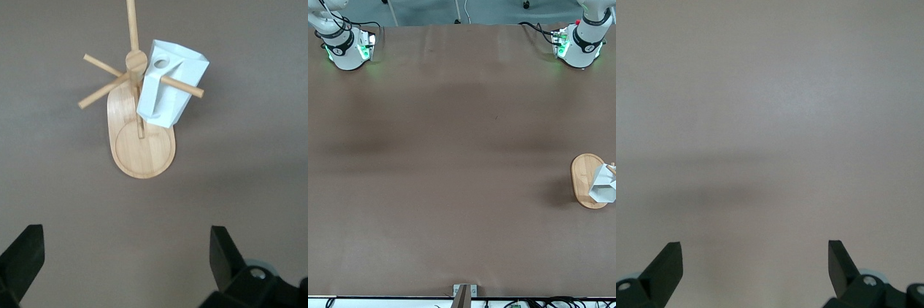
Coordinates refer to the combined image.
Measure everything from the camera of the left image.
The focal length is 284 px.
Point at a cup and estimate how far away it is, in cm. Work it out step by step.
Pixel: (168, 95)
Edges: (161, 126), (182, 46)
Size in the image = √((182 - 161)² + (126 - 46)²) = 83 px
Real size ≈ 11.5 cm
Depth = focal length × real size / size in the image = 284 × 11.5 / 83 = 39.3 cm
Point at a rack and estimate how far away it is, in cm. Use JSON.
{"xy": [142, 153], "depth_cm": 60.7}
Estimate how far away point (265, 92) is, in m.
0.62
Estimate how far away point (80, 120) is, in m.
0.61
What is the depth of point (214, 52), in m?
0.61
